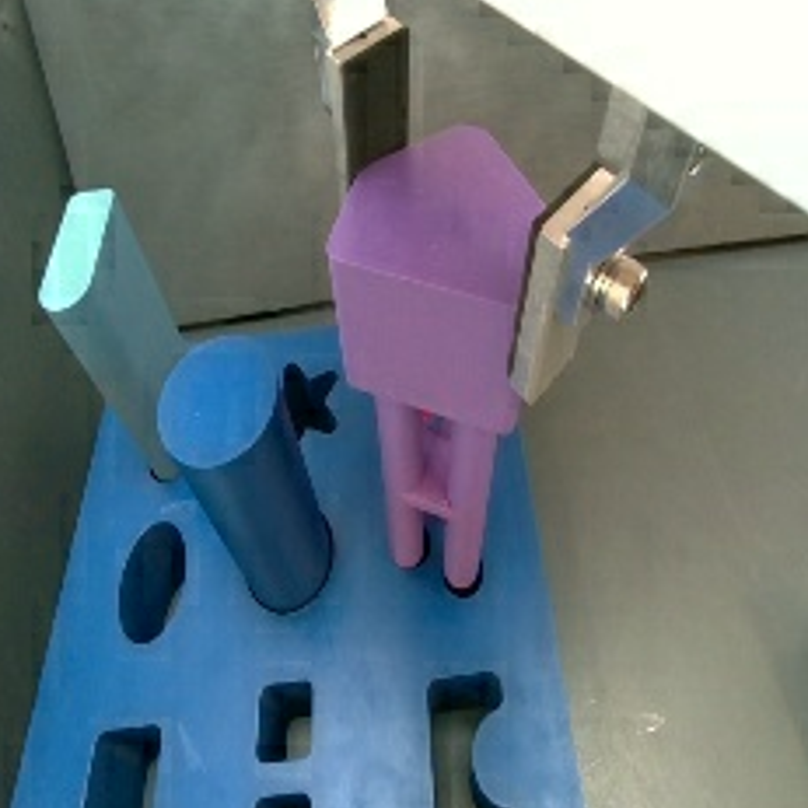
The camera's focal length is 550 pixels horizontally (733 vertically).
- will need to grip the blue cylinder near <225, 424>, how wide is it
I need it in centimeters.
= 4.0
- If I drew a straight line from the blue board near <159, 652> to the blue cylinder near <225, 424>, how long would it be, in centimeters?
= 12.0
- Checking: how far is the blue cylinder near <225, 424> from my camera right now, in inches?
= 7.0
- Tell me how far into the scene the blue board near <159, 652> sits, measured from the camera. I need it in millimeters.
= 247
